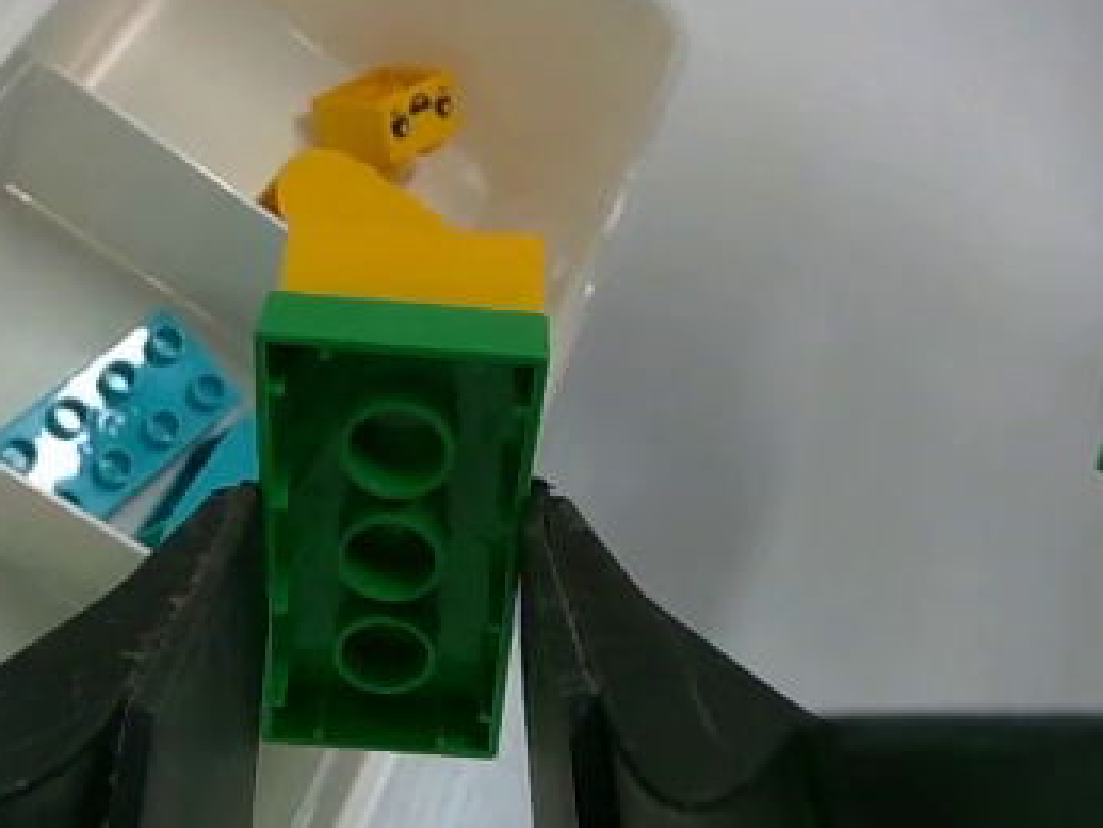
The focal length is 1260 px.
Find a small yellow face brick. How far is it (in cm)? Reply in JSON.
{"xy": [388, 119], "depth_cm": 36.8}
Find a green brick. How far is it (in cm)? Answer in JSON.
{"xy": [394, 407], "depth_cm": 13.8}
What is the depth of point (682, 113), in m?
0.483
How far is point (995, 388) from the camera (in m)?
0.524
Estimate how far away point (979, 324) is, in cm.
53.2
